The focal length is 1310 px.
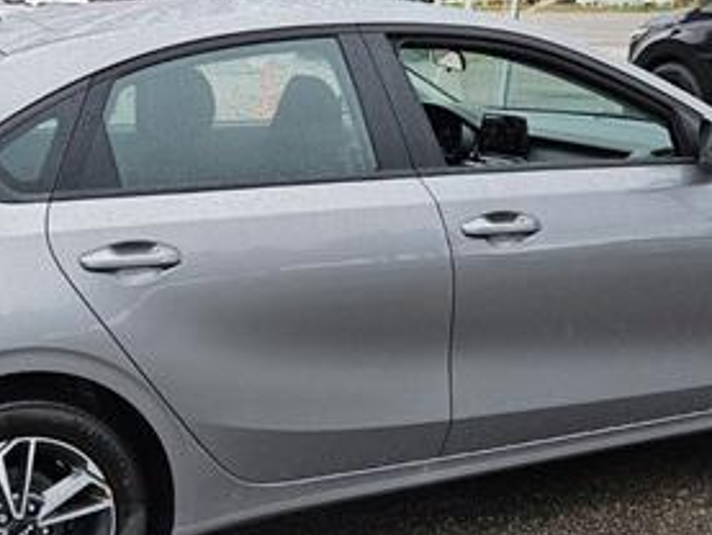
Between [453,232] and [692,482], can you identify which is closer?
[453,232]

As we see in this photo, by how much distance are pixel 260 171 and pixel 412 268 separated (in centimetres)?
46

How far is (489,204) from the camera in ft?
11.6

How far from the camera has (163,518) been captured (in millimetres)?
3275

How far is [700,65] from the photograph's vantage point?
10.7m

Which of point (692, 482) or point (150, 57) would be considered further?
point (692, 482)

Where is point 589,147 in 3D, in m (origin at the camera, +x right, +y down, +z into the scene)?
(0.74, -0.38, 4.27)

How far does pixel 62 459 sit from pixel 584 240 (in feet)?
5.10

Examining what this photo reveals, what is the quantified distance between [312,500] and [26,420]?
838mm

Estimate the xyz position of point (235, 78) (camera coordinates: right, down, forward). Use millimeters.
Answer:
(-316, -492, 3426)

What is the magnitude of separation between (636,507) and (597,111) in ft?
3.98

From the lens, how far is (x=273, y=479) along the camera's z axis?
3.32m

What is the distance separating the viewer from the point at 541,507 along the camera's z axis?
13.2ft

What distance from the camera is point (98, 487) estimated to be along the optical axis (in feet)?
10.0

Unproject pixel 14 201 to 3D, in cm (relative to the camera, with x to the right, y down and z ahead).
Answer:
(-78, -15, 297)

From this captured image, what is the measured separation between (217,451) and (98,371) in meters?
0.40

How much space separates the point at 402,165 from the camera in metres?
3.49

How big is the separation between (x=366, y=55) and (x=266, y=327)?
826 mm

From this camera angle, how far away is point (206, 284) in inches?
122

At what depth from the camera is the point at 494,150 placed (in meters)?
4.13
